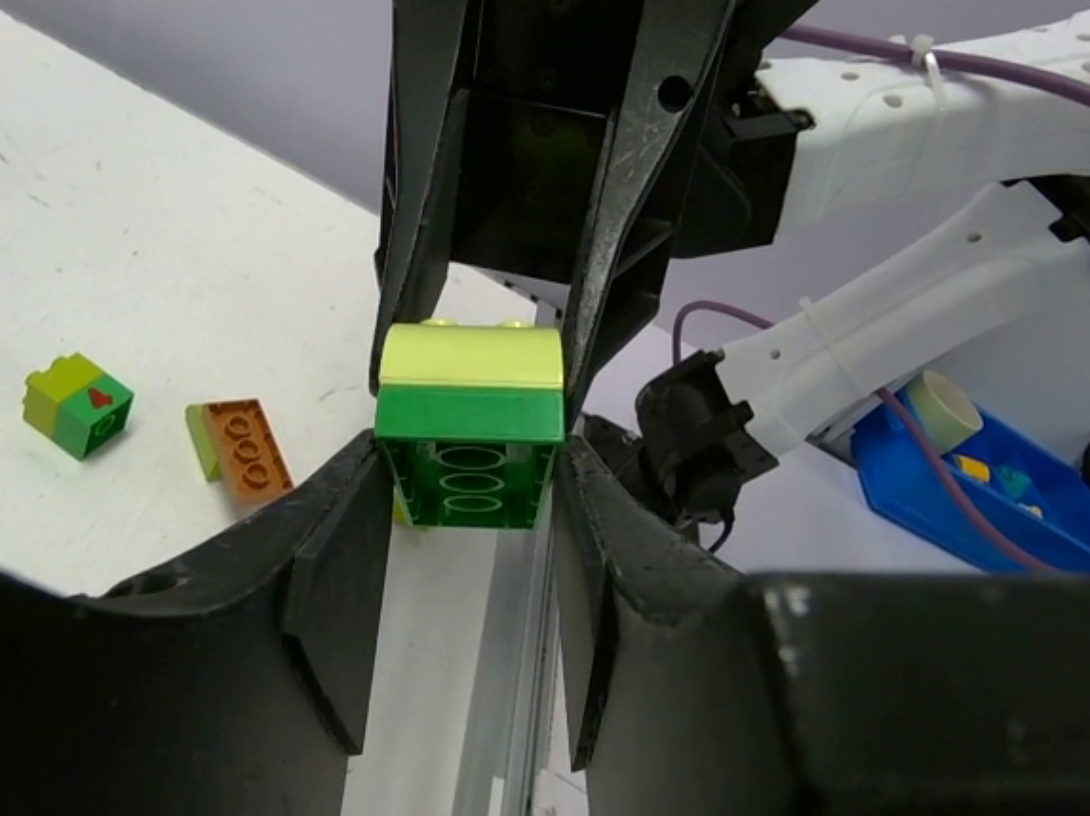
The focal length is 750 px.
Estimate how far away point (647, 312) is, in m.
0.204
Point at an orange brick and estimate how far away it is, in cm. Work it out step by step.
Position in the image: (253, 468)
Edge pixels: (221, 459), (272, 439)
Size in the image = sqrt((272 - 221)**2 + (459 - 439)**2) = 55 px
Actual size ~ 3.0 cm
Depth = focal length * actual size / size in the image = 750 * 3.0 / 55 = 40.9 cm
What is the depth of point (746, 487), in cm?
68.6
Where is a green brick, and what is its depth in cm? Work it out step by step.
Position in the image: (92, 415)
Edge pixels: (57, 442), (129, 388)
Size in the image = sqrt((129 - 57)**2 + (442 - 388)**2) = 90 px
Actual size ~ 4.4 cm
Depth = focal length * actual size / size in the image = 750 * 4.4 / 90 = 36.7 cm
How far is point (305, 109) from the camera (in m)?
0.690
